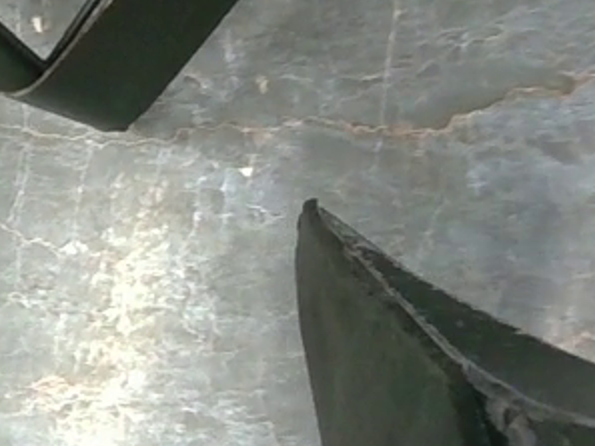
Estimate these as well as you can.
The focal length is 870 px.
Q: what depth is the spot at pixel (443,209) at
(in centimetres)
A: Roughly 22.7cm from the viewpoint.
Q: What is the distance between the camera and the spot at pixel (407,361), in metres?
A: Roughly 0.093m from the viewpoint.
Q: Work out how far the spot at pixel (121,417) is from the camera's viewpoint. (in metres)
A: Depth: 0.239m.
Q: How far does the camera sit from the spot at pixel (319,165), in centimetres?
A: Roughly 23.3cm from the viewpoint.
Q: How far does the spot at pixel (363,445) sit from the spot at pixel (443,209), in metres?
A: The distance is about 0.123m.
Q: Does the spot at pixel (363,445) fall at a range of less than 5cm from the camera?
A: No
